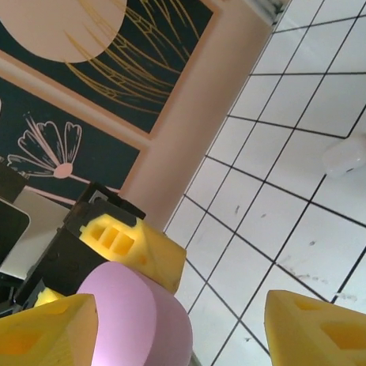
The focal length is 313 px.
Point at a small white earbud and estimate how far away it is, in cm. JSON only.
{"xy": [347, 154], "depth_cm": 39.8}
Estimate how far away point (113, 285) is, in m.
0.119
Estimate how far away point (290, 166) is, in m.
0.492
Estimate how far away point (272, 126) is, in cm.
56.1
